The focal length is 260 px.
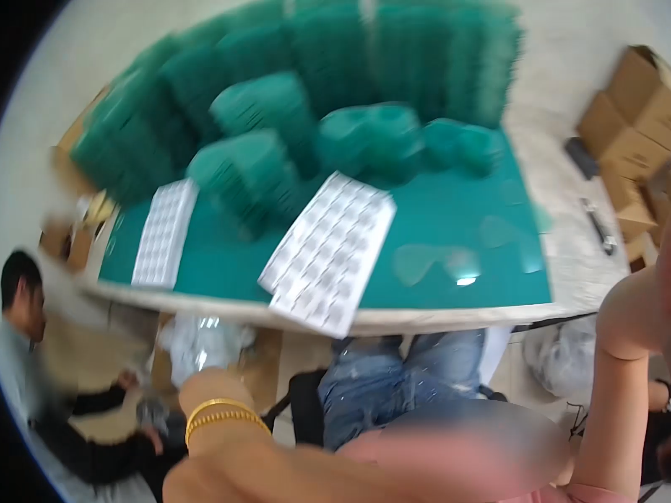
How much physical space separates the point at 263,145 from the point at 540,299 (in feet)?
1.81

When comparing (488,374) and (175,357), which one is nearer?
(175,357)

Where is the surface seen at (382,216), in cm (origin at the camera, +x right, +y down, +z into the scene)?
(8.6, -6.5, 46.4)

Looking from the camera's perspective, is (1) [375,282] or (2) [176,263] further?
(2) [176,263]

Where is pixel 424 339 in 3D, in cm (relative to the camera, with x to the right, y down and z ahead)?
(19.6, 19.9, 53.3)

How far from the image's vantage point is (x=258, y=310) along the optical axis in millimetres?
440

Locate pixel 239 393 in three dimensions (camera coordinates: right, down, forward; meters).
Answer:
(-0.096, 0.132, 0.206)

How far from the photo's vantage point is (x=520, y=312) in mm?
371

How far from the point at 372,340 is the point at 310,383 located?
0.713 feet

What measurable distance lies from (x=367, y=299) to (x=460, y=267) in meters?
0.18

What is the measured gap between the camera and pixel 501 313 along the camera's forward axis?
0.38 meters

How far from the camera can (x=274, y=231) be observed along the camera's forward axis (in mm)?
492

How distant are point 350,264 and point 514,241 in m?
0.33

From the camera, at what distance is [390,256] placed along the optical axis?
45.0 cm

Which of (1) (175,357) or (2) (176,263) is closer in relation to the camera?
(2) (176,263)

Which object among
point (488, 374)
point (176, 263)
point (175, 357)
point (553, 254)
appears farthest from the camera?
point (488, 374)

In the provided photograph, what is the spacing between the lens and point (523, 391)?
88.4 centimetres

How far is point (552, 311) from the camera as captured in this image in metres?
0.36

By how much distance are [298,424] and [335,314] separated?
0.40 m

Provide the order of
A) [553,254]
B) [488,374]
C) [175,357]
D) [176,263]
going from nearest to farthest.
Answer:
[553,254] → [176,263] → [175,357] → [488,374]

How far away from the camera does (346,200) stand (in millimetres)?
489

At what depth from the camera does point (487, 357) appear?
0.96 meters

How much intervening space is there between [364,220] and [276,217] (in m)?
0.16
